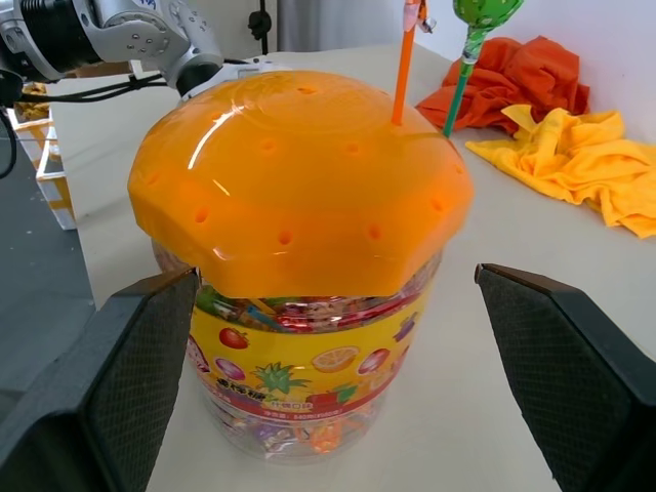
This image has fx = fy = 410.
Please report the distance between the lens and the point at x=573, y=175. around 53.1 centimetres
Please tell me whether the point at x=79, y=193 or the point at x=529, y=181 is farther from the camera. the point at x=529, y=181
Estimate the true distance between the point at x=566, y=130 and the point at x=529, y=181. around 11.0 centimetres
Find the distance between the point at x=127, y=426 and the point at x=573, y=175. around 60.7 centimetres
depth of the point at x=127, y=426 around 6.3 centimetres
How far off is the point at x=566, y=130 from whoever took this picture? around 57.2 centimetres
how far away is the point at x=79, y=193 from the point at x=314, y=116 around 41.4 centimetres
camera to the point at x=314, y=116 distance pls around 14.8 centimetres
